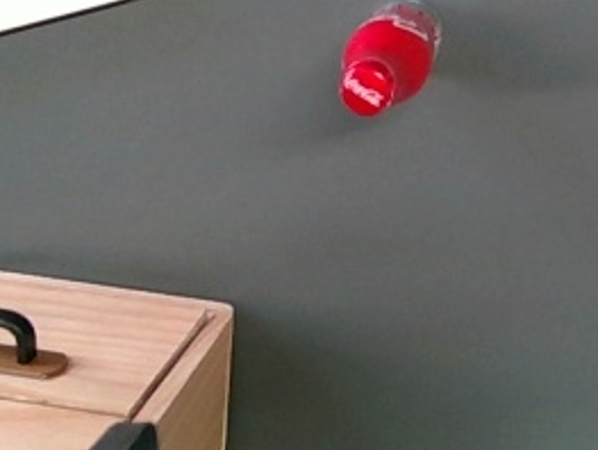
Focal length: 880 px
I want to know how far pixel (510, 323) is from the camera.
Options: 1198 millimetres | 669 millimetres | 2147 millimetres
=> 669 millimetres
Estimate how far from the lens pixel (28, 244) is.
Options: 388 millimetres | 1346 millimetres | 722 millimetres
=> 722 millimetres
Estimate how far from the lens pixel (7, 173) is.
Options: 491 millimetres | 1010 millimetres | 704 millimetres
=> 704 millimetres
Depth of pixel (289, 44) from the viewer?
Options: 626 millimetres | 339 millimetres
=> 626 millimetres
